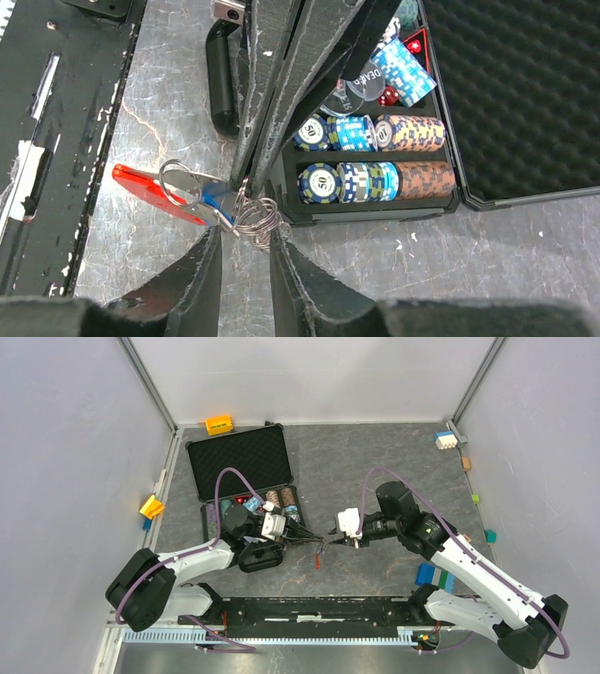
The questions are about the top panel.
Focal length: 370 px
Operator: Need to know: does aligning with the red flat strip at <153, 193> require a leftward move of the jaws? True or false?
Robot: True
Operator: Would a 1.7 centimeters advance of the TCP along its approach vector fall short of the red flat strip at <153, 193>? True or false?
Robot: True
